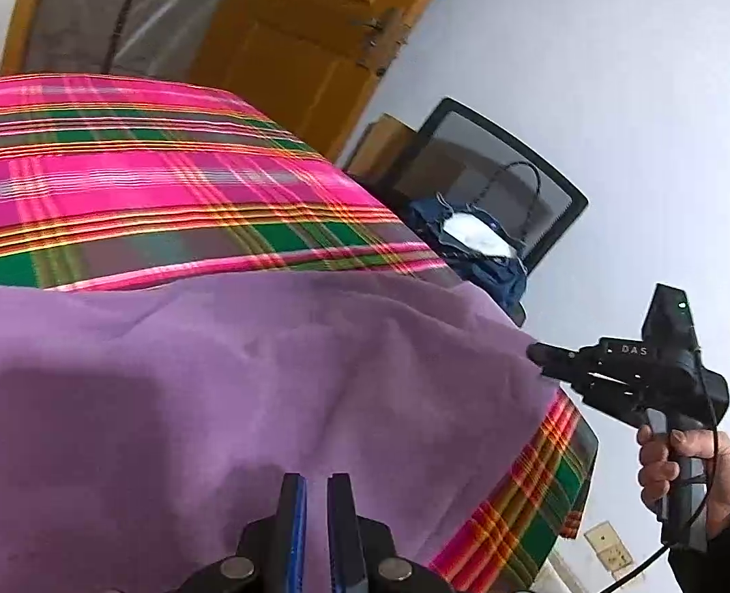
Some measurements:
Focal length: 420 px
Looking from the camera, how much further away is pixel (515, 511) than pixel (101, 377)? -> Pixel (515, 511) sits 3.8 in further back.
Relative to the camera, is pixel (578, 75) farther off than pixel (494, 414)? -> Yes
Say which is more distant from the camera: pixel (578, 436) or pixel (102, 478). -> That's pixel (578, 436).
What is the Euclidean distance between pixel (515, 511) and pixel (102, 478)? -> My estimate is 8.8 in.
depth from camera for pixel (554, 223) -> About 34.3 in from the camera.
